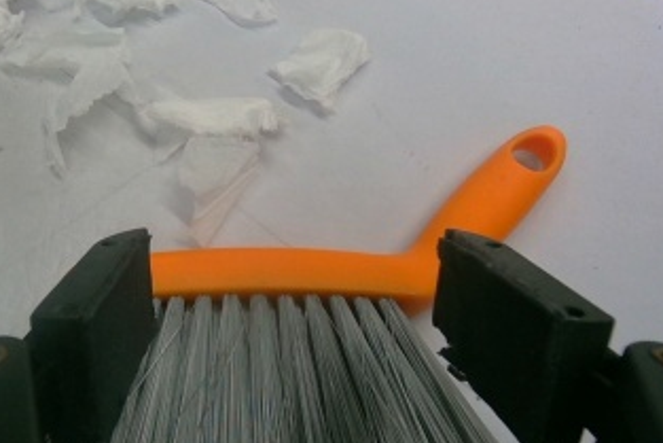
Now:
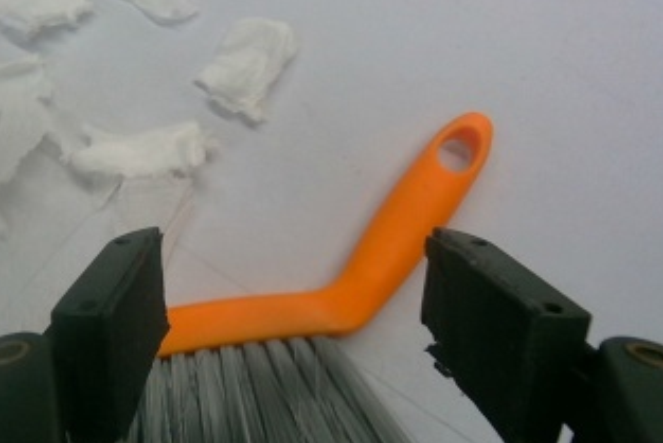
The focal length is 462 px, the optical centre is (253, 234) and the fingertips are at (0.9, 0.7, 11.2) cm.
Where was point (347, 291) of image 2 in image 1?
[419, 263]
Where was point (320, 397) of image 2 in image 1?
[390, 370]
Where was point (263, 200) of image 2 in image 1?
[328, 179]
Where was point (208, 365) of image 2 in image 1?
[263, 313]
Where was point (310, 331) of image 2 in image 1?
[379, 296]
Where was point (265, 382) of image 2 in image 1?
[326, 342]
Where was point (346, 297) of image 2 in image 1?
[418, 268]
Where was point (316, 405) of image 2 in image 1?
[385, 379]
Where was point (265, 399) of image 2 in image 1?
[325, 361]
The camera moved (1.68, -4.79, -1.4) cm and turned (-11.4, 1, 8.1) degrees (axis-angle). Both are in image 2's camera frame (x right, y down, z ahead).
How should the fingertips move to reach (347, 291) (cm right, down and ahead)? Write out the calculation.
In image 1: (419, 263)
Lens distortion: small
Corrected for the turn = (419, 263) rotated by (11.4, -1, -8.1) degrees = (408, 148)
Shift in y = 148 − 291 = -143 px
Pixels from centre = 148 − 234 = -86 px
Depth = (focal length × move down − pixels from centre × move ahead) / shift = (462 × (-4.79) − (-86) × (-1.4)) / (-143) = (-2212.98 − 120.4) / (-143) = -2333.38 / (-143) = 16.3 cm
Right of the camera = (x − centre x) × depth / focal length = (347 − 253) × 16.3 / 462 = 3.3 cm
Down from the camera = (y − centre y) × depth / focal length = (291 − 234) × 16.3 / 462 = 2.0 cm
Offset = (right, down, depth) − fingertips = (3.3, 2.0, 16.3) − (0.9, 0.7, 11.2) = (2.4, 1.3, 5.1) cm
Would closing now pinch that exact spot? no
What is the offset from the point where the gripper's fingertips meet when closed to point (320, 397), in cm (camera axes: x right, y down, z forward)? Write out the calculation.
In image 1: (390, 370)
Lens distortion: small
Corrected for the turn = (390, 370) rotated by (11.4, -1, -8.1) degrees = (388, 255)
Shift in y = 255 − 397 = -142 px
Pixels from centre = 255 − 234 = 21 px
Depth = (focal length × move down − pixels from centre × move ahead) / shift = (462 × (-4.79) − 21 × (-1.4)) / (-142) = (-2212.98 − (-29.4)) / (-142) = -2183.58 / (-142) = 15.4 cm
Right of the camera = (x − centre x) × depth / focal length = (320 − 253) × 15.4 / 462 = 2.2 cm
Down from the camera = (y − centre y) × depth / focal length = (397 − 234) × 15.4 / 462 = 5.4 cm
Offset = (right, down, depth) − fingertips = (2.2, 5.4, 15.4) − (0.9, 0.7, 11.2) = (1.3, 4.7, 4.2) cm
Would closing now pinch that exact spot? no
